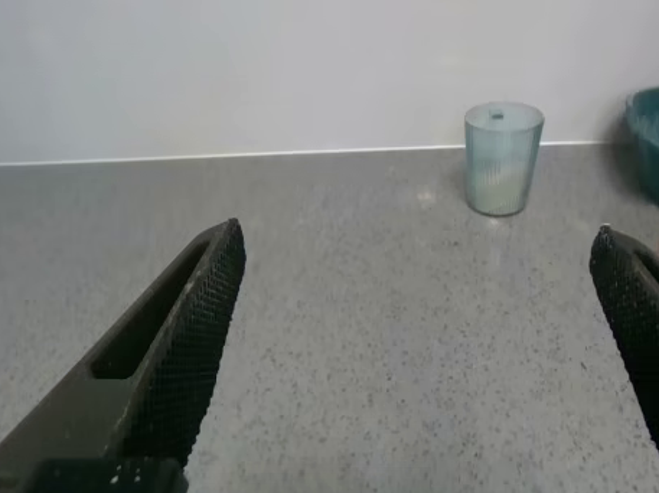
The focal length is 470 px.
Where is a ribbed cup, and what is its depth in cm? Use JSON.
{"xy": [511, 165], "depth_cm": 49.3}
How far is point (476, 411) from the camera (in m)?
0.347
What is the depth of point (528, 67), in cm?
61.4
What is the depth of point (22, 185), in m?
0.713
